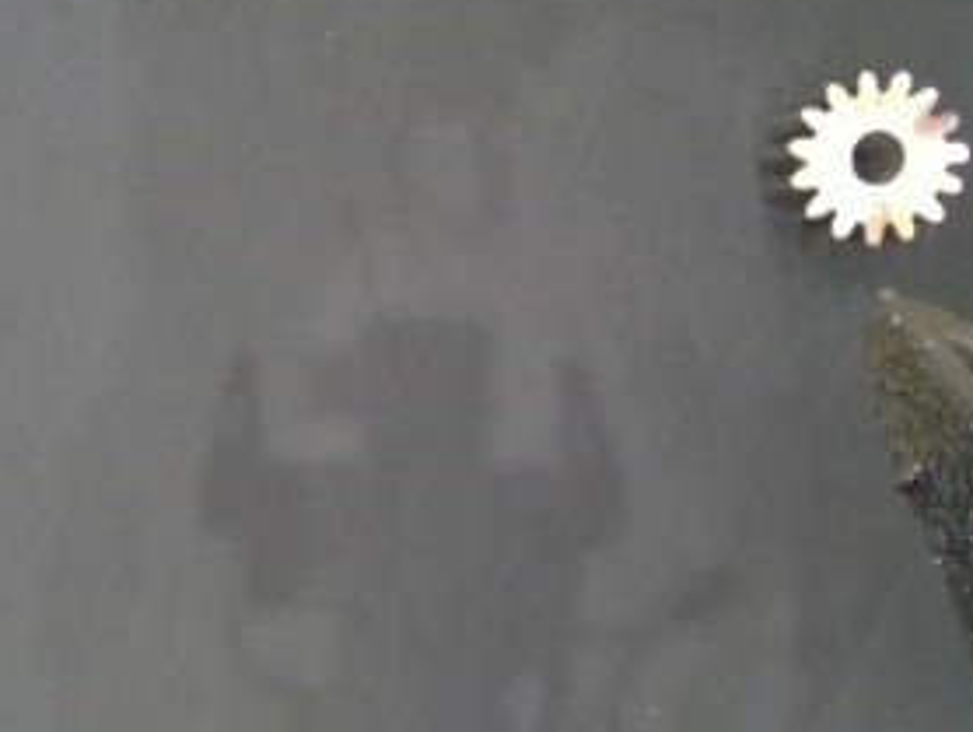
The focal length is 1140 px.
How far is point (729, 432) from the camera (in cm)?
36.9
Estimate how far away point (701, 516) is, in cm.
37.1
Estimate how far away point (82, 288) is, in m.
0.381
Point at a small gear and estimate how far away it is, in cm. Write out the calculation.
Position in the image: (873, 159)
Edges: (819, 218), (933, 104)
Apparent span = sqrt((933 - 819)^2 + (218 - 104)^2) = 161 px
True span: about 4.7 cm
Distance from the camera = focal length * true span / apparent span = 1140 * 4.7 / 161 = 33.3 cm
